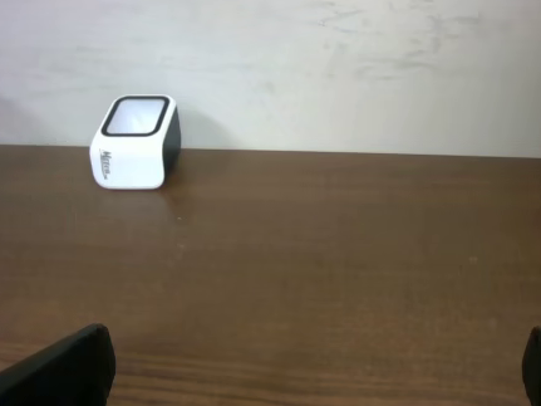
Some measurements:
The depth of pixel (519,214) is 44.7 cm.
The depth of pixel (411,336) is 31.1 cm.
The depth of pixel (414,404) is 26.3 cm.
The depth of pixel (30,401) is 7.4 cm.
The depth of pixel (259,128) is 61.8 cm.
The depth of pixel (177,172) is 58.2 cm.
